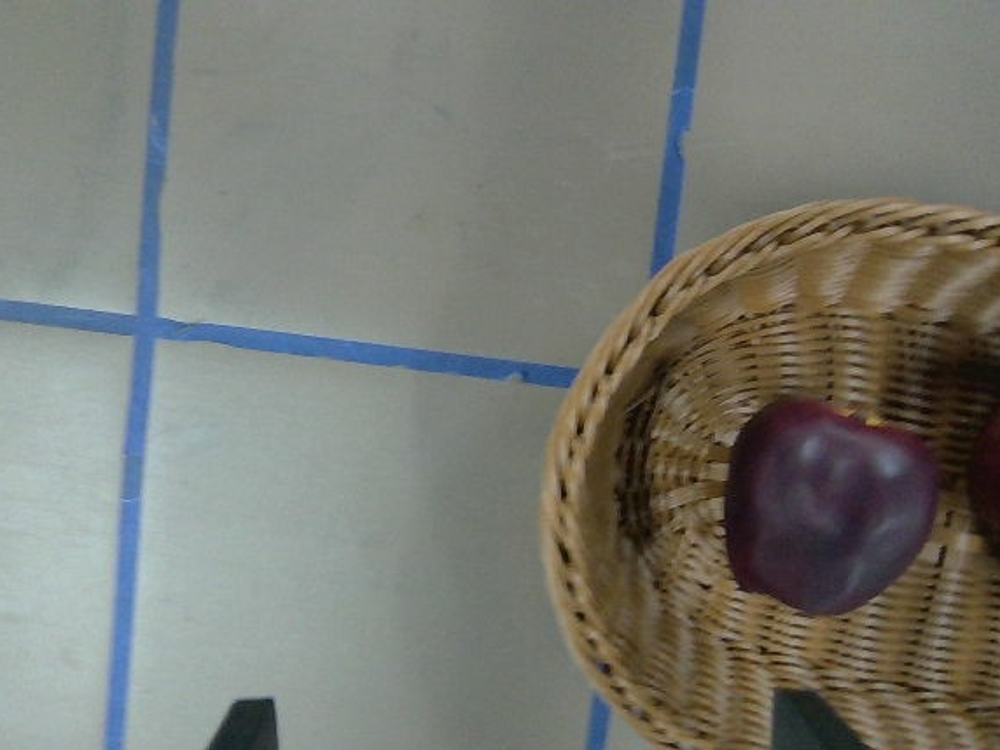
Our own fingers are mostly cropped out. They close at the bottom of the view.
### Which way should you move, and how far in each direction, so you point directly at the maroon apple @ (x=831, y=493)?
12.6cm to the right / 1.6cm up

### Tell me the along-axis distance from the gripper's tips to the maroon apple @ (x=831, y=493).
14.7cm

